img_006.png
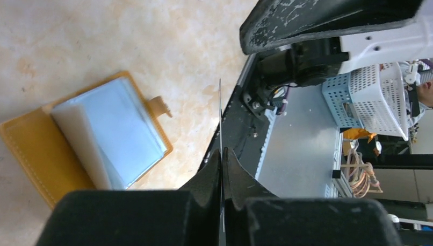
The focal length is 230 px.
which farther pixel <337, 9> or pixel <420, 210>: pixel <420, 210>
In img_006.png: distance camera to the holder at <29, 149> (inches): 7.1
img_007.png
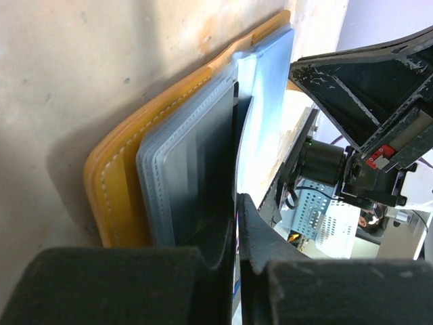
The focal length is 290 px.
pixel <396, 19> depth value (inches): 21.1
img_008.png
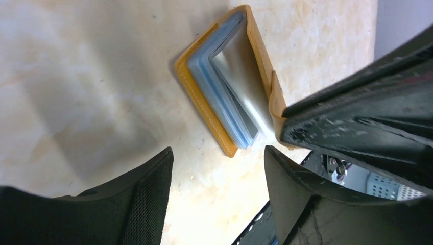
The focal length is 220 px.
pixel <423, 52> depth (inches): 3.5
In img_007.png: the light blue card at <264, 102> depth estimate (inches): 6.6
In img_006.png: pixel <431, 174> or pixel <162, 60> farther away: pixel <431, 174>
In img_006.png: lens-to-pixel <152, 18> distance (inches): 11.2
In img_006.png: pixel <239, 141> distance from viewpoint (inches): 15.2
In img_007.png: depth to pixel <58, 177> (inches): 2.6
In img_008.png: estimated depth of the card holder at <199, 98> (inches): 6.5
